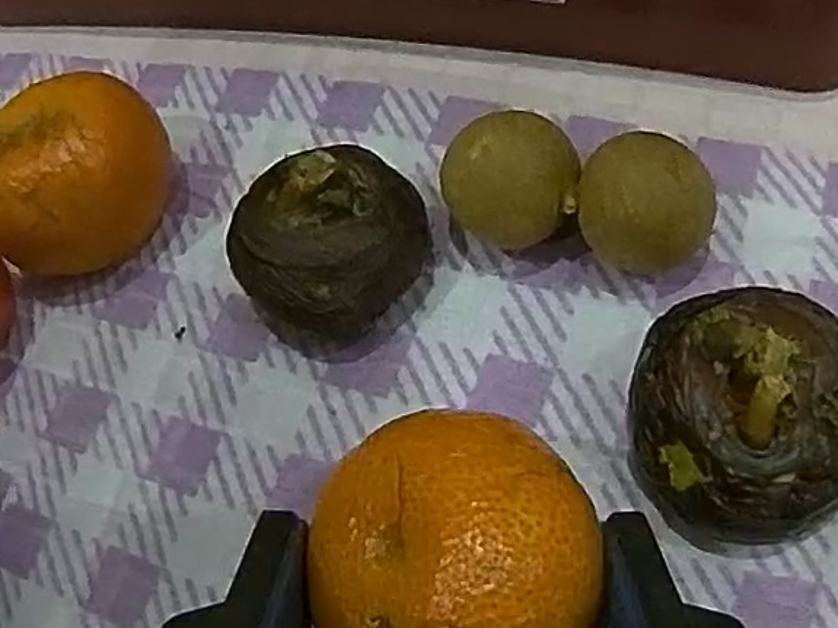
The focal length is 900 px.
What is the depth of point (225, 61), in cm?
19.5
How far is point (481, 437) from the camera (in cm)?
11.2
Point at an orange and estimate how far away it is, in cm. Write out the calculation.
Location: (451, 536)
Edge pixels: (308, 566), (602, 566)
Apparent span = 602 - 308 = 294 px
Real span ≈ 3.6 cm
Distance from the camera = focal length · real span / apparent span = 900 · 3.6 / 294 = 11.0 cm
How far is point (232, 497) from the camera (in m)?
0.148
